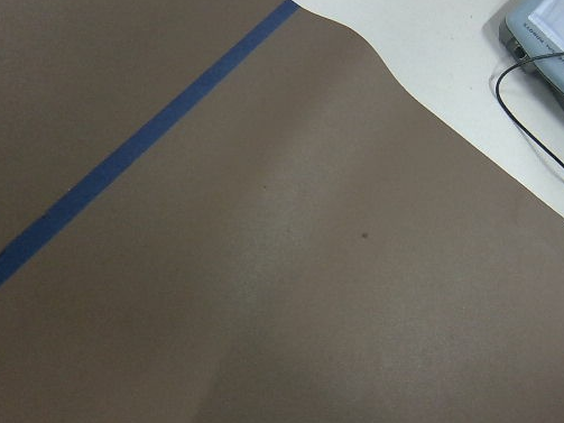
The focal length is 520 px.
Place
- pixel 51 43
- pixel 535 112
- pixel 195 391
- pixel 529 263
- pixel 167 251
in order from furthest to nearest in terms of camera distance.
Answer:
pixel 535 112
pixel 529 263
pixel 51 43
pixel 167 251
pixel 195 391

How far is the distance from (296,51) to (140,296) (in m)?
0.181

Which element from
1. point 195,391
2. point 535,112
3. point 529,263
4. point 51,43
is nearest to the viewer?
point 195,391

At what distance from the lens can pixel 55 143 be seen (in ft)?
0.798

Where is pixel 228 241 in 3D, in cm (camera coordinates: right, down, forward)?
(-2.6, 1.5, 25.3)

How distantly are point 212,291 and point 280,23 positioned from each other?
18.2 centimetres

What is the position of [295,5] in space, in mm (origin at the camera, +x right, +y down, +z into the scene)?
(9, -135, 342)

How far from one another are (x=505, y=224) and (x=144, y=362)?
0.767ft

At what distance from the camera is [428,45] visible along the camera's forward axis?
0.553 metres

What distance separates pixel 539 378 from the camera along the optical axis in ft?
0.932

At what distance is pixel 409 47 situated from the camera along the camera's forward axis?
539 mm

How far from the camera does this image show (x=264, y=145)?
28.5 cm

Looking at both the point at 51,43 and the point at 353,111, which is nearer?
the point at 51,43

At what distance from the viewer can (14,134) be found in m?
0.238

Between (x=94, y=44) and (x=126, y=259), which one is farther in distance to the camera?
(x=94, y=44)

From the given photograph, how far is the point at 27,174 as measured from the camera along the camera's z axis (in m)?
0.232

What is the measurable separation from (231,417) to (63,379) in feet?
0.222

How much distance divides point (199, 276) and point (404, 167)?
147 millimetres

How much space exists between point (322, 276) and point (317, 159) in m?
0.070

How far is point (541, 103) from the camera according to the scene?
1.914 feet

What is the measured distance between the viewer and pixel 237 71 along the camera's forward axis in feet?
0.986

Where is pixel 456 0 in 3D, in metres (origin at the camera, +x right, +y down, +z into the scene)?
(0.208, -0.251, 0.610)

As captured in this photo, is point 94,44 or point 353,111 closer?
point 94,44
